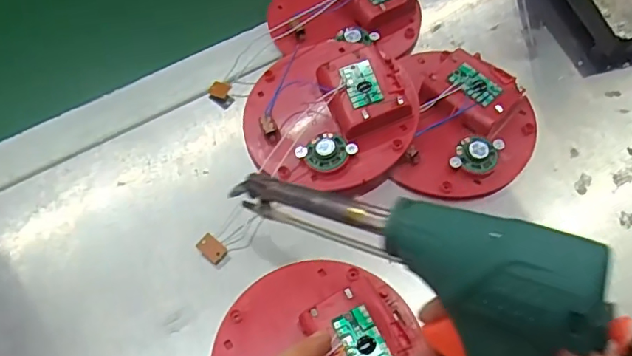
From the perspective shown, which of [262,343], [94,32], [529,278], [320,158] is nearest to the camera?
[529,278]

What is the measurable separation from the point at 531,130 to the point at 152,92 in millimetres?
285

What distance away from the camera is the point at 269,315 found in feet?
1.063

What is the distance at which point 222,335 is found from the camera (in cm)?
31.7

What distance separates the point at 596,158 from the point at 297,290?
0.764 ft

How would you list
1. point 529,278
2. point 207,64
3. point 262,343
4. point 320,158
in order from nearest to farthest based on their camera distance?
point 529,278, point 262,343, point 320,158, point 207,64

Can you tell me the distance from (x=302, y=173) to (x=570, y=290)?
204 mm

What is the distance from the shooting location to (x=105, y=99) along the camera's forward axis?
416 mm

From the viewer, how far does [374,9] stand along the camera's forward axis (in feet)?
1.410

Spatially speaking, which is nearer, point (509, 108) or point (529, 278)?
point (529, 278)

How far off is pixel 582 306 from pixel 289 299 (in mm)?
180

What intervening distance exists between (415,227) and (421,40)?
25.4 centimetres

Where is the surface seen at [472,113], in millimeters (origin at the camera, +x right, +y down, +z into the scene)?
(109, -45, 374)

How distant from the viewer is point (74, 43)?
2.850 feet

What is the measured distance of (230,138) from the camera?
15.48 inches

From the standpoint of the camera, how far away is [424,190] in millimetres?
367

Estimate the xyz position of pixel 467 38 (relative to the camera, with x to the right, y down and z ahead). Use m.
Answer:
(0.124, -0.114, 0.440)

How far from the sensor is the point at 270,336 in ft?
1.045

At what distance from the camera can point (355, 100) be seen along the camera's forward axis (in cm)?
36.8

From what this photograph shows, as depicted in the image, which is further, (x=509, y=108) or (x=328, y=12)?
(x=328, y=12)

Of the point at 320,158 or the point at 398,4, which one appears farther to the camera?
the point at 398,4

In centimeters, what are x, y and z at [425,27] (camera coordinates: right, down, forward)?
(9.1, -12.5, 44.6)

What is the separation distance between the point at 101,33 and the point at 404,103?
0.670 metres
